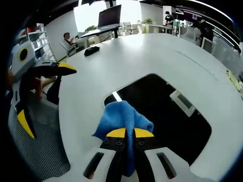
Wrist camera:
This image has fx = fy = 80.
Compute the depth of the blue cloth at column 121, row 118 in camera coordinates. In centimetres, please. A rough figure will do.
12 cm
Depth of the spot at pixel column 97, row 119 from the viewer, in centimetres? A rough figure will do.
15 cm
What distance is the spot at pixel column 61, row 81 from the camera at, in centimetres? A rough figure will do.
26 cm
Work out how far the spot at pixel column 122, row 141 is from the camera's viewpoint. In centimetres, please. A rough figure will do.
8 cm
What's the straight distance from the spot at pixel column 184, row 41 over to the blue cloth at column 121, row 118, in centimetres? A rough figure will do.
92 cm
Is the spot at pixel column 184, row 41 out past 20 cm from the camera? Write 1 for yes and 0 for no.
1
